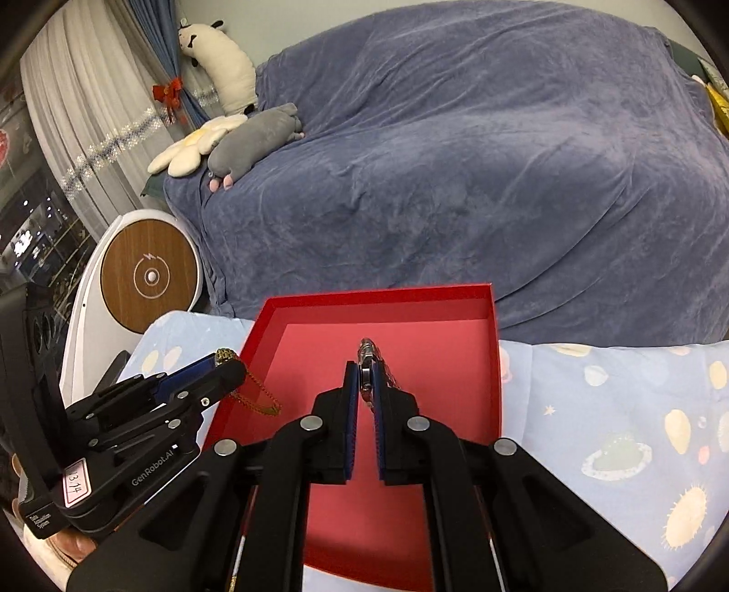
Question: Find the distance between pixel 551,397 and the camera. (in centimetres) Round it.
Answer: 18 cm from the camera.

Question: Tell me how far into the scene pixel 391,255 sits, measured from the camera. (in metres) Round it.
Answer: Maybe 0.74 m.

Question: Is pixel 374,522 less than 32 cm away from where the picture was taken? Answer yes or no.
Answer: yes

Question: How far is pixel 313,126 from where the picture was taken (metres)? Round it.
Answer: It's roughly 1.03 m from the lens.

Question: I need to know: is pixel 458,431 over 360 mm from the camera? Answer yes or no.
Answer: no

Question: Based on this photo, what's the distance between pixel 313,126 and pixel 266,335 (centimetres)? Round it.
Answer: Roughly 106 cm in a straight line.

